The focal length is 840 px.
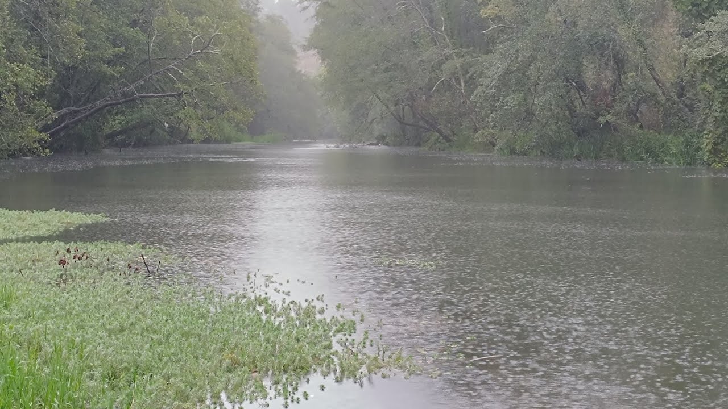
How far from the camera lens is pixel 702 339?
31.8 feet

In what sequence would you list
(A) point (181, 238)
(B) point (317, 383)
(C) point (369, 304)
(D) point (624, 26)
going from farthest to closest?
(D) point (624, 26), (A) point (181, 238), (C) point (369, 304), (B) point (317, 383)

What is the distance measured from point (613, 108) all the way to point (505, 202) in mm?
21869

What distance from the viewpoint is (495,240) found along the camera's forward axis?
17.6 m

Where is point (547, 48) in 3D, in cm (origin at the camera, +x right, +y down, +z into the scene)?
(966, -825, 4412)

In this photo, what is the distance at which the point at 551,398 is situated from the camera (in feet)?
25.0

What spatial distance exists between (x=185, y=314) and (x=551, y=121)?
3872cm

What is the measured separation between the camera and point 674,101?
4428cm

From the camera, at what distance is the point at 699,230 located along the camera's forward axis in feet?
61.2

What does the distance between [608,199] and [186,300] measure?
17299mm

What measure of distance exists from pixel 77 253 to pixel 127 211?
27.0 ft

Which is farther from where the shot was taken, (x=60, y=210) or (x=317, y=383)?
(x=60, y=210)

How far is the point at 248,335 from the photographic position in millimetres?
9359

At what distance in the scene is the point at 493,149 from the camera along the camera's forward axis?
188 ft

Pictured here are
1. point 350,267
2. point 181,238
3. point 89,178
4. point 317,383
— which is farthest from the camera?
point 89,178

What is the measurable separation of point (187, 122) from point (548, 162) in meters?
20.2

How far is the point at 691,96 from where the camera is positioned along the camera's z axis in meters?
43.6

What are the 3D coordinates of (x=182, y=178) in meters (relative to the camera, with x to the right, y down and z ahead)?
(-7.78, -1.14, 35.97)

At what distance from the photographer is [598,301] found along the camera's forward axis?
11.7 metres

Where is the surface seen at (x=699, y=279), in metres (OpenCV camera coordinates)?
(5.34, 1.19, 13.31)

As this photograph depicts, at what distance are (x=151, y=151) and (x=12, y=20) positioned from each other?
32.3 metres

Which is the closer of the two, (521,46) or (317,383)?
(317,383)
